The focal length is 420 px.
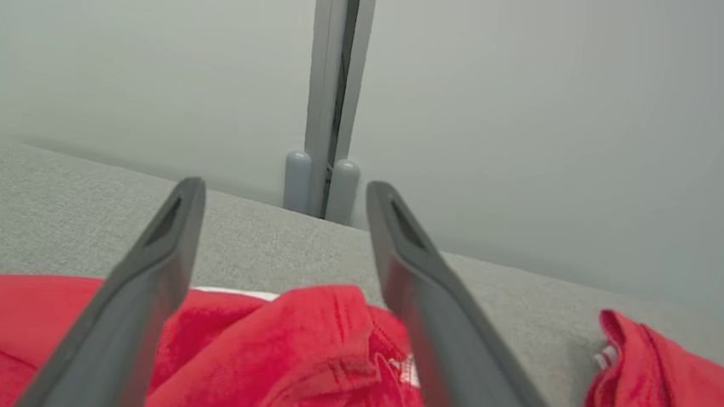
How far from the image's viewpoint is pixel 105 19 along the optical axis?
1.687 ft

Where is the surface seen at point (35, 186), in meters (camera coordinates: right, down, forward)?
(-0.266, -0.013, 0.301)

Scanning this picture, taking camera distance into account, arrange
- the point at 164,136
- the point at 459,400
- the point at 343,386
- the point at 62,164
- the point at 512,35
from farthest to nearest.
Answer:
the point at 164,136
the point at 512,35
the point at 62,164
the point at 343,386
the point at 459,400

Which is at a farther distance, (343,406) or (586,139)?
(586,139)

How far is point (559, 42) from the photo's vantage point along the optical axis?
45.2 centimetres

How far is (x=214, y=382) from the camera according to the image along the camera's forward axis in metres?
0.176

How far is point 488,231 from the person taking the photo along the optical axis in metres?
0.623

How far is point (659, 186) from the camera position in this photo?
1.752 ft

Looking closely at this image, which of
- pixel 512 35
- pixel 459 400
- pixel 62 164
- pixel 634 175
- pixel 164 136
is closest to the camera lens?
pixel 459 400

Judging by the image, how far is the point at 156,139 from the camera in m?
0.634

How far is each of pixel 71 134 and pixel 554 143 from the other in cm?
75.6

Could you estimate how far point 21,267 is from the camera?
233mm

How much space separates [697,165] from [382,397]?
49.5 centimetres

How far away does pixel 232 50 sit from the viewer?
512 mm

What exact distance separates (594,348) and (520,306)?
0.149 feet

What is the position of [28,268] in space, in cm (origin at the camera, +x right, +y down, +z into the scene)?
(-20.9, 4.3, 23.4)

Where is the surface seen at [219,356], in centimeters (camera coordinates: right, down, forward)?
(-6.3, 6.8, 18.2)

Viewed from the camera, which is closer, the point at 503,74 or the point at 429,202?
the point at 503,74

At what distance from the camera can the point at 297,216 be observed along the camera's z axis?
354 mm

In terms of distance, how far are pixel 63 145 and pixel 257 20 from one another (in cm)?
48.5

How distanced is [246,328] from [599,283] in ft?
1.910

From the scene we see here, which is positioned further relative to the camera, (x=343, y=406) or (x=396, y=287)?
(x=343, y=406)

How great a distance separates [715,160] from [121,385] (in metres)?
0.612
